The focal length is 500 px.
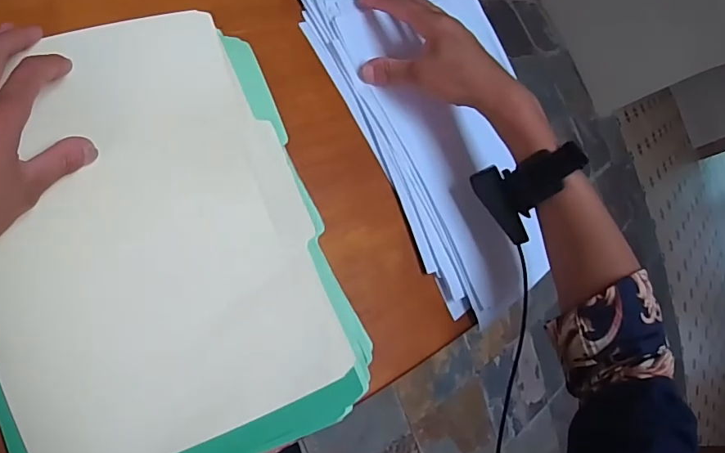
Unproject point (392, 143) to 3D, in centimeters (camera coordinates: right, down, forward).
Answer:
(2.8, -7.2, 43.9)

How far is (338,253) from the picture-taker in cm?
38.4

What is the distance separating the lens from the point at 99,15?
32.3 cm

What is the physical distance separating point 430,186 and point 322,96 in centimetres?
12.2

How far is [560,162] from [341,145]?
0.596ft

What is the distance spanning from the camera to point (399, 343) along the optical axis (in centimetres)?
39.8

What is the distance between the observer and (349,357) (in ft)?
1.141

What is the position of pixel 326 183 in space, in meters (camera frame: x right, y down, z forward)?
(-0.028, -0.034, 0.395)

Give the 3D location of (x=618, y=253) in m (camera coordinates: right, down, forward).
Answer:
(0.213, 0.018, 0.372)

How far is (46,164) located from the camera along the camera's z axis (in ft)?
0.824

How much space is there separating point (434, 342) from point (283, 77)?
0.254 m

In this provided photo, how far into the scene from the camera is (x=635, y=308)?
0.345 metres

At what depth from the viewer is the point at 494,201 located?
0.425 m

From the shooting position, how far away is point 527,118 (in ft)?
1.267

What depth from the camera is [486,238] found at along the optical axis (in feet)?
1.549

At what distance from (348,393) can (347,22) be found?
32.5cm
